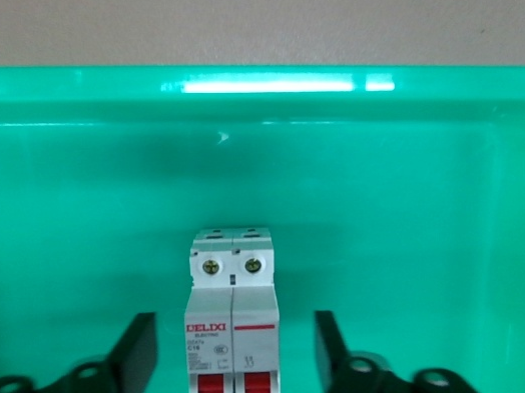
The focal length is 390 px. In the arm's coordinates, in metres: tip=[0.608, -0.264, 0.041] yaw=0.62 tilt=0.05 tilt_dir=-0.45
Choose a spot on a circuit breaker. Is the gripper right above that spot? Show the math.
Circuit breaker: at (231, 319)
Spot straight below the gripper: (234, 327)
Gap right in the picture ≈ 0.000 m
Gap up in the picture ≈ 0.012 m
Picture right, in the arm's axes = (cos(yaw), sin(yaw)) = (cos(0.62), sin(0.62)) = (0.814, 0.581)
Picture up, in the arm's axes = (-sin(yaw), cos(yaw)) = (-0.581, 0.814)
Move = gap right × picture right + gap up × picture up = 0.000 × (0.814, 0.581) + 0.012 × (-0.581, 0.814) = (-0.007, 0.010) m
Target = tip + move = (0.608, -0.264) + (-0.007, 0.010) = (0.601, -0.254) m
Length of the move = √((-0.007)² + 0.010²) = 0.012 m
Lined up (within 0.02 m)? 0.012 < 0.02, so yes
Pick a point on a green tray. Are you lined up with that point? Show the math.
Green tray: at (414, 190)
Spot straight below the gripper: (234, 327)
Gap right in the picture ≈ 0.094 m
Gap up in the picture ≈ 0.049 m
Picture right, in the arm's axes = (cos(yaw), sin(yaw)) = (cos(0.62), sin(0.62)) = (0.814, 0.581)
Picture up, in the arm's axes = (-sin(yaw), cos(yaw)) = (-0.581, 0.814)
Move = gap right × picture right + gap up × picture up = 0.094 × (0.814, 0.581) + 0.049 × (-0.581, 0.814) = (0.048, 0.095) m
Target = tip + move = (0.608, -0.264) + (0.048, 0.095) = (0.656, -0.169) m
Length of the move = √(0.048² + 0.095²) = 0.106 m
Lined up (within 0.02 m)? 0.106 ≥ 0.02, so no
